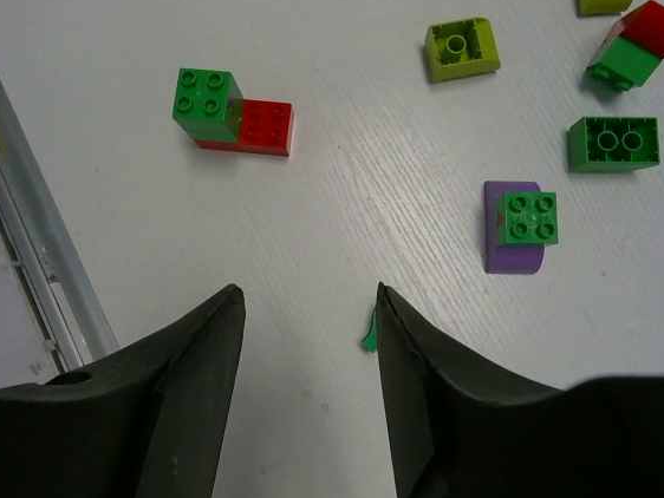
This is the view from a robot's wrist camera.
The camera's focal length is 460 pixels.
Find the depth of the surface at (195, 362). Answer in centimetres. Leave out the unit.
9.8
Find the distance between the surface at (129, 45) and the camera. Answer in centimetres. Leave out the unit.
33.8
distance from camera to the surface at (7, 246) in centimetres? Leave out the unit.
32.2
From the camera, how far is the surface at (208, 172) in centimetres? Leave out the unit.
32.5
Report the depth value at the surface at (648, 38). Answer in centimetres. Leave out the unit.
28.3
Tell me how far into the scene the surface at (448, 288) sits, measured from the camera. Answer in centimetres. Leave out the unit.
31.1
